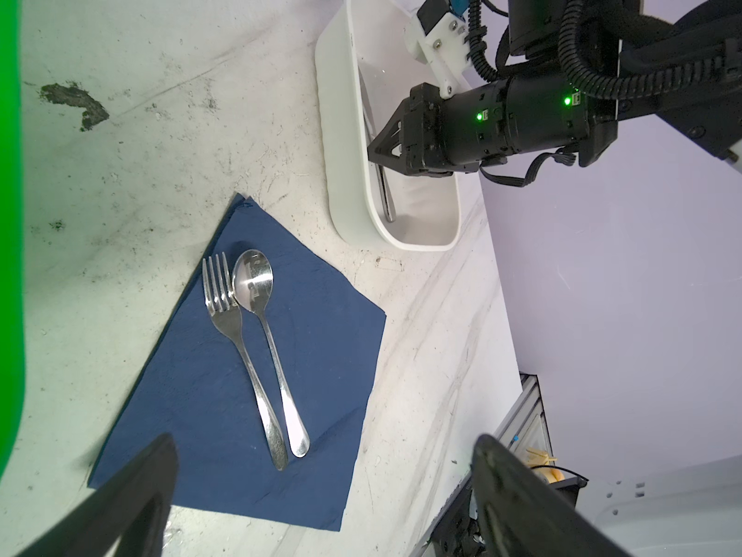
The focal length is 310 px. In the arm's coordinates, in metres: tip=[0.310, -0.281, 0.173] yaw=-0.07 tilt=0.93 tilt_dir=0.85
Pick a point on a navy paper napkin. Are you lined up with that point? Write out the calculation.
Navy paper napkin: at (193, 399)
Spot straight below the gripper: (179, 399)
Error right in the picture ≈ 0.009 m
Error up in the picture ≈ 0.000 m
Picture right, in the arm's axes = (cos(yaw), sin(yaw)) = (cos(-0.07), sin(-0.07)) = (0.998, -0.070)
Picture up, in the arm's axes = (-sin(yaw), cos(yaw)) = (0.070, 0.998)
Move = error right * picture right + error up * picture up = 0.009 * (0.998, -0.070) + 0.000 * (0.070, 0.998) = (0.009, -0.001) m
New position = tip + move = (0.310, -0.281) + (0.009, -0.001) = (0.319, -0.282) m
Length of the move = sqrt(0.009^2 + (-0.001)^2) = 0.009 m
Lined up (within 0.02 m)? 0.009 < 0.02, so yes
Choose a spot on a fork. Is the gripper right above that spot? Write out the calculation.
Fork: at (223, 308)
Spot straight below the gripper: (179, 399)
Error right in the picture ≈ 0.024 m
Error up in the picture ≈ 0.058 m
Picture right, in the arm's axes = (cos(yaw), sin(yaw)) = (cos(-0.07), sin(-0.07)) = (0.998, -0.070)
Picture up, in the arm's axes = (-sin(yaw), cos(yaw)) = (0.070, 0.998)
Move = error right * picture right + error up * picture up = 0.024 * (0.998, -0.070) + 0.058 * (0.070, 0.998) = (0.028, 0.056) m
New position = tip + move = (0.310, -0.281) + (0.028, 0.056) = (0.338, -0.225) m
Length of the move = sqrt(0.028^2 + 0.056^2) = 0.063 m
Lined up (within 0.02 m)? 0.063 >= 0.02, so no
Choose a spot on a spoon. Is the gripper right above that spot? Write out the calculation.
Spoon: at (251, 275)
Spot straight below the gripper: (179, 399)
Error right in the picture ≈ 0.040 m
Error up in the picture ≈ 0.082 m
Picture right, in the arm's axes = (cos(yaw), sin(yaw)) = (cos(-0.07), sin(-0.07)) = (0.998, -0.070)
Picture up, in the arm's axes = (-sin(yaw), cos(yaw)) = (0.070, 0.998)
Move = error right * picture right + error up * picture up = 0.040 * (0.998, -0.070) + 0.082 * (0.070, 0.998) = (0.046, 0.079) m
New position = tip + move = (0.310, -0.281) + (0.046, 0.079) = (0.356, -0.202) m
Length of the move = sqrt(0.046^2 + 0.079^2) = 0.091 m
Lined up (within 0.02 m)? 0.091 >= 0.02, so no
